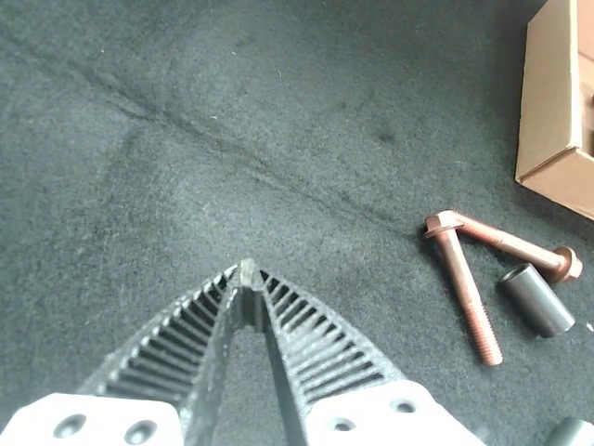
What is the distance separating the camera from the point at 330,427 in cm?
7.5

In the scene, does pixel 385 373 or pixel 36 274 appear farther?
pixel 36 274

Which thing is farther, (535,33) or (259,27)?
(535,33)

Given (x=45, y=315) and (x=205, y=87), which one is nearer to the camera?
(x=45, y=315)

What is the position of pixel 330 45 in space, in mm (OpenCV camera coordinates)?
(24, -98, 242)

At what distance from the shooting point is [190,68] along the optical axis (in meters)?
0.206

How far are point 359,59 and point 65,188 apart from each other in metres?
0.170

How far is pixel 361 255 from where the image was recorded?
19.5 centimetres

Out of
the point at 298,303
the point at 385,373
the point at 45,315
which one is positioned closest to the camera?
the point at 385,373

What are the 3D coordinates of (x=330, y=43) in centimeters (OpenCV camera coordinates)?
(2.4, -10.0, 24.3)

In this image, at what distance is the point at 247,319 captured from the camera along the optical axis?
12.5 cm

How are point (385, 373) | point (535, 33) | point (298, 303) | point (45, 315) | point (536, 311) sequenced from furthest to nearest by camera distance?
point (535, 33) > point (536, 311) > point (45, 315) > point (298, 303) > point (385, 373)

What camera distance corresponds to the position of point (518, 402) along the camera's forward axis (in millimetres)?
190

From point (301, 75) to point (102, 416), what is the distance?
0.192 metres

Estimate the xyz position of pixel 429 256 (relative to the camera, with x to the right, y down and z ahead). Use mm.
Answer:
(69, 20, 206)

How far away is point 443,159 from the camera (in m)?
0.234

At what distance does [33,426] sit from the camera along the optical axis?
0.071 metres

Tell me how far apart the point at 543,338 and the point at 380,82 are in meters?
0.159

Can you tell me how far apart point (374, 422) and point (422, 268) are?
13.6 centimetres

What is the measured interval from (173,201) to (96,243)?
0.034 meters

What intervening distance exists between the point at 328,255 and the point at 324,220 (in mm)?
17

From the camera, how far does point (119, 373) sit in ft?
0.286

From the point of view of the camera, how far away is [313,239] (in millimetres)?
190
